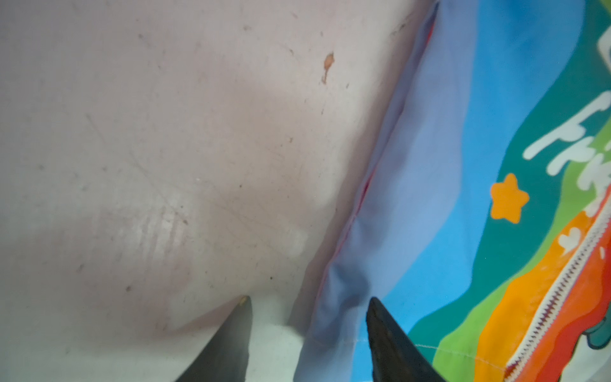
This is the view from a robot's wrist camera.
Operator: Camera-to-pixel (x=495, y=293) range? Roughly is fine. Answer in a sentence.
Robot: From the lens, pixel (x=495, y=293) is about 0.14 m away.
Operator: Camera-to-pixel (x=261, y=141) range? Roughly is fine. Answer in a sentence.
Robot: From the lens, pixel (x=261, y=141) is about 0.08 m away.
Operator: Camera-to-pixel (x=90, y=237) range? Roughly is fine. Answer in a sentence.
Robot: From the lens, pixel (x=90, y=237) is about 0.07 m away.
